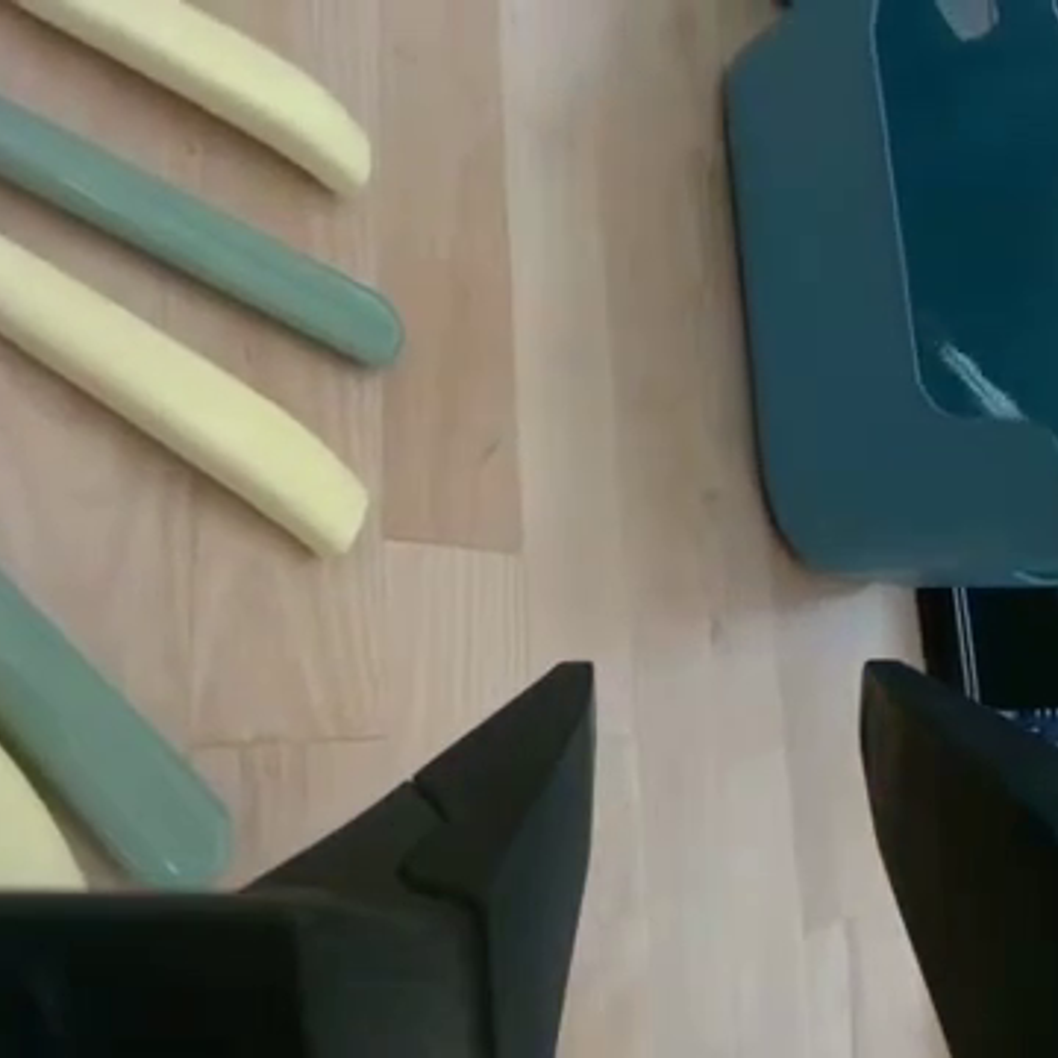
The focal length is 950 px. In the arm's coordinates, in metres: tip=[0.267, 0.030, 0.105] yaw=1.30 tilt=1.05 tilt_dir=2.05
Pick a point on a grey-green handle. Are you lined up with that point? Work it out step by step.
Grey-green handle: at (4, 136)
Going straight down, the gripper lands at: (197, 732)
Offset right in the image ≈ -0.051 m
Offset up in the image ≈ 0.098 m
Image right, in the arm's axes = (cos(yaw), sin(yaw)) = (cos(1.30), sin(1.30)) = (0.267, 0.964)
Image up, in the arm's axes = (-sin(yaw), cos(yaw)) = (-0.964, 0.267)
Move = offset right × image right + offset up × image up = -0.051 × (0.267, 0.964) + 0.098 × (-0.964, 0.267) = (-0.108, -0.023) m
New position = tip + move = (0.267, 0.030) + (-0.108, -0.023) = (0.159, 0.007) m
Length of the move = √((-0.108)² + (-0.023)²) = 0.110 m
Lined up (within 0.02 m)? 0.110 ≥ 0.02, so no
